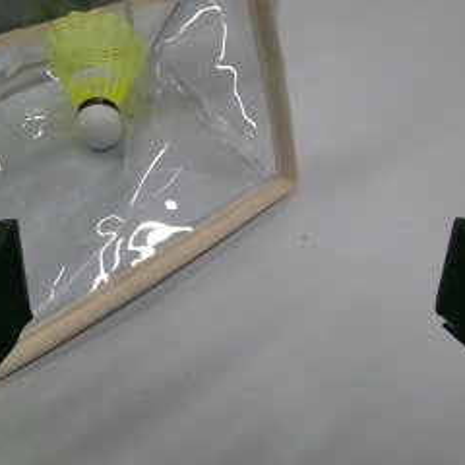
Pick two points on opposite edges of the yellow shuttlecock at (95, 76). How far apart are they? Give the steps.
Real size ≈ 5.5 cm
Opposite edges: (67, 89), (144, 56)
Size in pixels = √((144 - 67)² + (89 - 56)²) = 84 px
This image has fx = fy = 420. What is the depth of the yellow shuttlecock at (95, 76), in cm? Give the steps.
Depth = focal length · real size / size in pixels = 420 · 5.5 / 84 = 27.5 cm
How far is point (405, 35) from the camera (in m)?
0.356
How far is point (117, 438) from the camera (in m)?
0.133
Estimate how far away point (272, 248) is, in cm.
18.9
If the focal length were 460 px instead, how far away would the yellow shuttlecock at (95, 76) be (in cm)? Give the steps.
Depth = focal length · real size / size in pixels = 460 · 5.5 / 84 = 30.1 cm
